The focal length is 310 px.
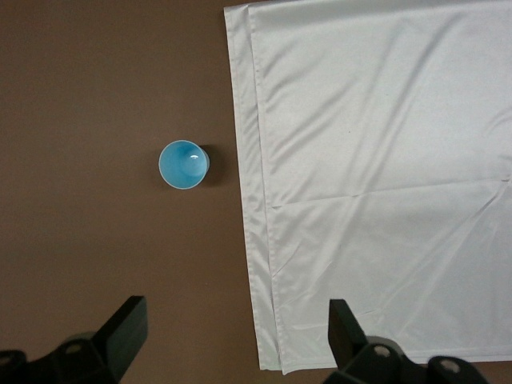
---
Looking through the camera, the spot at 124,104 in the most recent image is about 55.3 centimetres away.
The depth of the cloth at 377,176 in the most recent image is 56.3 centimetres.
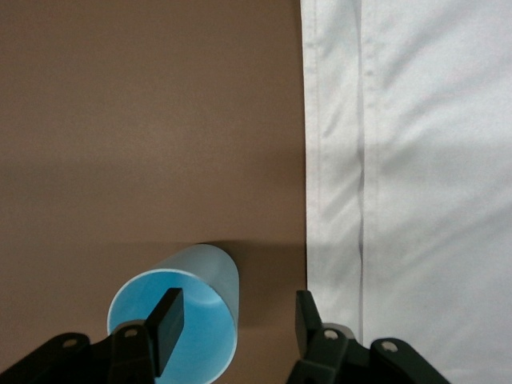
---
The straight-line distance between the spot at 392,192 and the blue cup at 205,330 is 17.4 centimetres.
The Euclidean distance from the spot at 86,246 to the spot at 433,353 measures 30.1 centimetres.
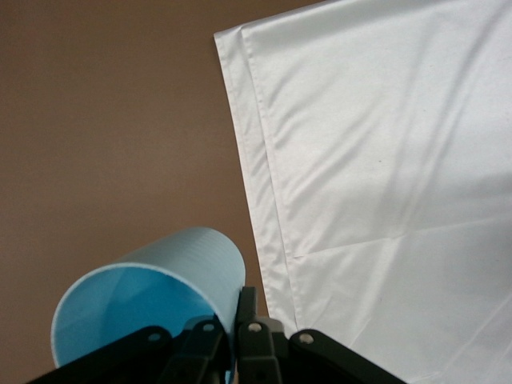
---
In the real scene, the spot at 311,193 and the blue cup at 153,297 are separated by 32.2 centimetres, point to point.
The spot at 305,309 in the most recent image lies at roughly 49.5 centimetres from the camera.
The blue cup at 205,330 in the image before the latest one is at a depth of 22.8 centimetres.
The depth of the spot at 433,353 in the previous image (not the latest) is 25.1 centimetres.
